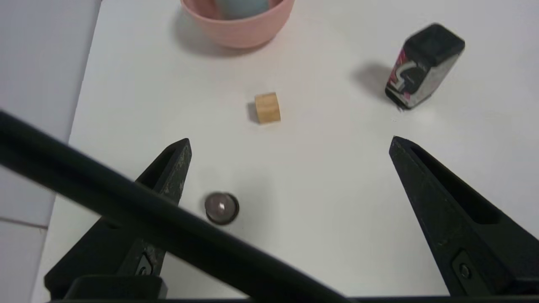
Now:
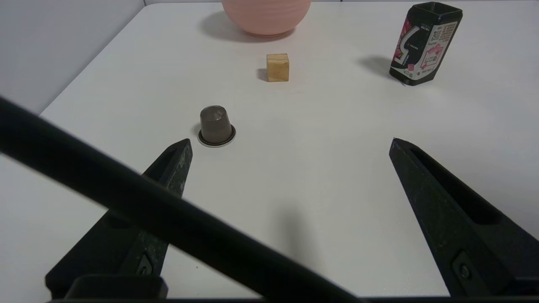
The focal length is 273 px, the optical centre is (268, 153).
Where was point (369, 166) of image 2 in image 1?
[364, 234]
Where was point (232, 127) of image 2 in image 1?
[234, 199]
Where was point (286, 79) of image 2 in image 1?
[277, 119]
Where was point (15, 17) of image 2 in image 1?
out of view
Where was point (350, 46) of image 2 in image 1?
[341, 49]
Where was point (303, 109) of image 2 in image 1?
[298, 163]
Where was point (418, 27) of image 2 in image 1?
[415, 64]
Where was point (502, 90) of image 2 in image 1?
[502, 103]
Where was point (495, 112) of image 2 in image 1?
[489, 141]
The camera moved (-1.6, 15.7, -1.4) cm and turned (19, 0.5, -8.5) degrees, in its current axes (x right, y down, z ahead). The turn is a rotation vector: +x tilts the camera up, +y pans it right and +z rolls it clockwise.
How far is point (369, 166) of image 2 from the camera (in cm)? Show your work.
Match in image 1: (364, 234)
Lens distortion: small
Corrected for the turn = (364, 234) rotated by (-19, -0.5, 8.5) degrees = (356, 364)
Disparity in y = 364 - 166 = 198 px
Pixels from centre = 364 - 153 = 211 px
Depth = (focal length × move down - pixels from centre × move ahead) / disparity = (273 × 15.7 - 211 × (-1.4)) / 198 = (4286.1 - (-295.4)) / 198 = 4581.5 / 198 = 23.1 cm
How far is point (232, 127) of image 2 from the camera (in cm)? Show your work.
Match in image 1: (234, 199)
Lens distortion: small
Corrected for the turn = (234, 199) rotated by (-19, -0.5, 8.5) degrees = (213, 295)
Disparity in y = 295 - 127 = 168 px
Pixels from centre = 295 - 153 = 142 px
Depth = (focal length × move down - pixels from centre × move ahead) / disparity = (273 × 15.7 - 142 × (-1.4)) / 168 = (4286.1 - (-198.8)) / 168 = 4484.9 / 168 = 26.7 cm
